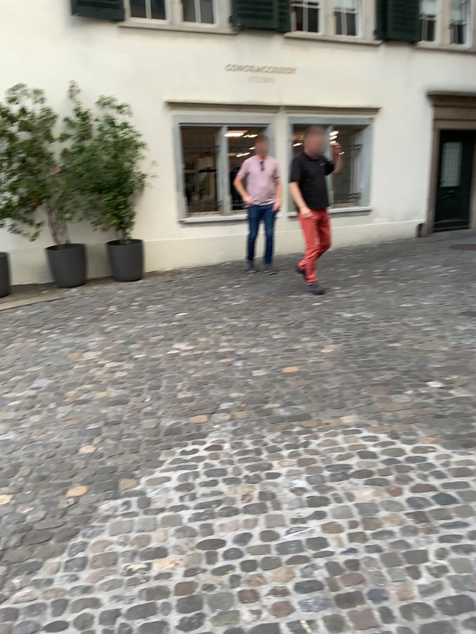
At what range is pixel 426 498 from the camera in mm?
2379

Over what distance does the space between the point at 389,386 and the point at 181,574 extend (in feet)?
6.76

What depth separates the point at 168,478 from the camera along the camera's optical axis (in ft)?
8.76

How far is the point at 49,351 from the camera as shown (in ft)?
15.4

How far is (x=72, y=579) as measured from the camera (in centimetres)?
205

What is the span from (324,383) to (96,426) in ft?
5.10

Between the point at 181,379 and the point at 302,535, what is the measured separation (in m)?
1.94

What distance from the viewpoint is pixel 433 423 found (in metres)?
3.06

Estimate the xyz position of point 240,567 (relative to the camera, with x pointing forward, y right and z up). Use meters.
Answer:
(2.04, 0.01, -0.97)

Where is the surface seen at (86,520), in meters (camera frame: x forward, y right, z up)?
(2.39, -0.69, -0.93)

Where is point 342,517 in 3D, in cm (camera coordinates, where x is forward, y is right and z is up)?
(228, 44, -87)

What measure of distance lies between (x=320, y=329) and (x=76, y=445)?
8.29ft

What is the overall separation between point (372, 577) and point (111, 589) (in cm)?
97

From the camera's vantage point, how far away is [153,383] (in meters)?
3.88

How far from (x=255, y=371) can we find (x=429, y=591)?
2269 millimetres

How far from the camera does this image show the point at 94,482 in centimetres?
267

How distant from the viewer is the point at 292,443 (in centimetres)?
294

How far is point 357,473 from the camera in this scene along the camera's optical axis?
2.60 metres
